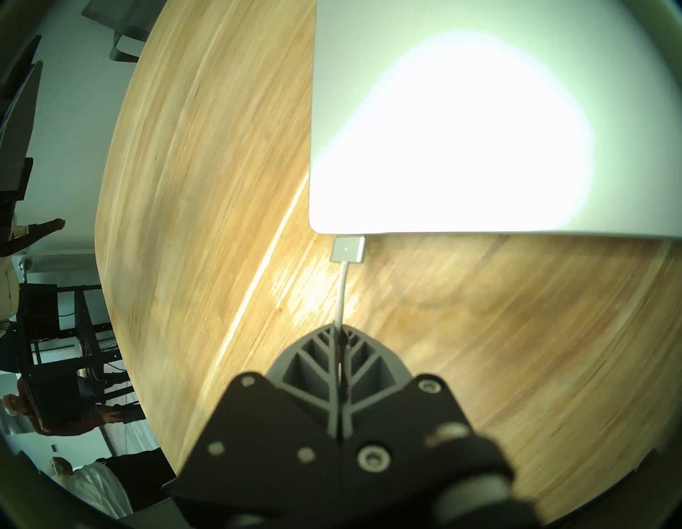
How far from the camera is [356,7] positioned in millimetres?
117

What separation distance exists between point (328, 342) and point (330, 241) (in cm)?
6.5

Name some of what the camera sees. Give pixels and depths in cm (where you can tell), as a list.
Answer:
- white charging cable [341, 291]
- closed silver MacBook [479, 122]: 9.2 cm

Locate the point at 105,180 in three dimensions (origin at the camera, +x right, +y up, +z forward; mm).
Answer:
(-454, 153, 434)

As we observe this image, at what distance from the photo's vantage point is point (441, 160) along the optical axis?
0.332ft

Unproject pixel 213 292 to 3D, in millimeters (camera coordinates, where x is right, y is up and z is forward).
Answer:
(-107, -29, 217)

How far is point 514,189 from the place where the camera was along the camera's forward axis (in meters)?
0.088

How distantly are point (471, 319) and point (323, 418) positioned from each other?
79mm

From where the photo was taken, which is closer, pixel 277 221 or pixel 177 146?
pixel 277 221

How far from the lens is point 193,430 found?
0.842 feet

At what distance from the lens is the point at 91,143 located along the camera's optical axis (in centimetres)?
114.5

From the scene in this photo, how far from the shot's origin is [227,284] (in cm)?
20.6

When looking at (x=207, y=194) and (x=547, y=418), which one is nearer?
(x=547, y=418)

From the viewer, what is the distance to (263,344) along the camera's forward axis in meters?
0.185

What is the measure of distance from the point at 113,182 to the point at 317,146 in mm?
471

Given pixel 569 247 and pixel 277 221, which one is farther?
pixel 277 221

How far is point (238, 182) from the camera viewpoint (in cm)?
19.5

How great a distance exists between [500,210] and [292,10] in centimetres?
20.5
